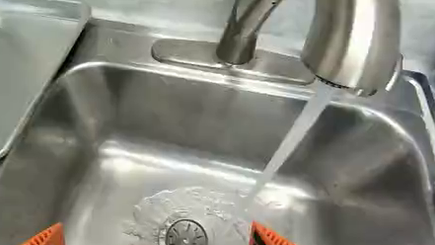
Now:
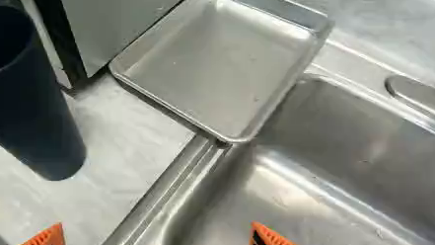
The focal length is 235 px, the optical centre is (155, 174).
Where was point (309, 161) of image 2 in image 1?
[143, 138]
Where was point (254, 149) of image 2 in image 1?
[94, 145]
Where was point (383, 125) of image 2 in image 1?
[164, 88]
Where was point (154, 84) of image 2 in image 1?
out of view
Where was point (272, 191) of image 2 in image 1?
[123, 177]
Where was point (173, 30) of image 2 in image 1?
out of view
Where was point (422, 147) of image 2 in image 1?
[201, 96]
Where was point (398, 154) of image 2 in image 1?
[191, 108]
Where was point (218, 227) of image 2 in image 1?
[80, 233]
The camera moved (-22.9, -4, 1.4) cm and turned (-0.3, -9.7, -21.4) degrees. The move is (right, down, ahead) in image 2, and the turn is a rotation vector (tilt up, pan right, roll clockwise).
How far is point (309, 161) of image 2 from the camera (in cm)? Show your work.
In image 1: (143, 138)
Lens distortion: small
Corrected for the turn = (143, 138) rotated by (0.3, 9.7, 21.4) degrees = (196, 142)
Parallax in x = 196 - 309 = -113 px
Pixels from centre = 196 - 155 = 41 px
Depth = (focal length * move right - pixels from centre * move ahead) / parallax = (235 * (-22.9) - 41 * 1.4) / (-113) = (-5381.5 - 57.4) / (-113) = -5438.9 / (-113) = 48.1 cm
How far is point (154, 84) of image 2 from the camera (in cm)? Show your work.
In image 1: out of view, so can't triangulate
Estimated depth ~ 36.7 cm
